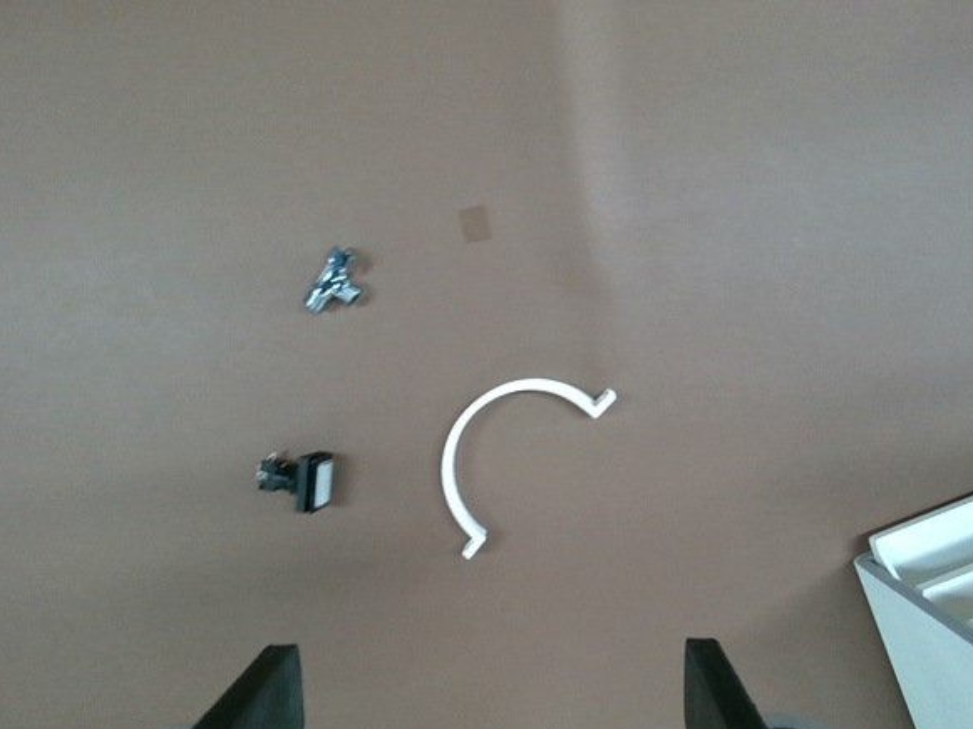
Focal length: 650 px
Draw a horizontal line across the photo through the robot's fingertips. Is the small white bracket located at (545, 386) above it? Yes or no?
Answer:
Yes.
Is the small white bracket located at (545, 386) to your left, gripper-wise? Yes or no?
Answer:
No.
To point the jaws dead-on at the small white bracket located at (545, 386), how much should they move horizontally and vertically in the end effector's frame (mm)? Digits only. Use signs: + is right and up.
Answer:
[16, 46]
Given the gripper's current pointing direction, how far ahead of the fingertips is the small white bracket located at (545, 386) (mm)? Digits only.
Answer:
421
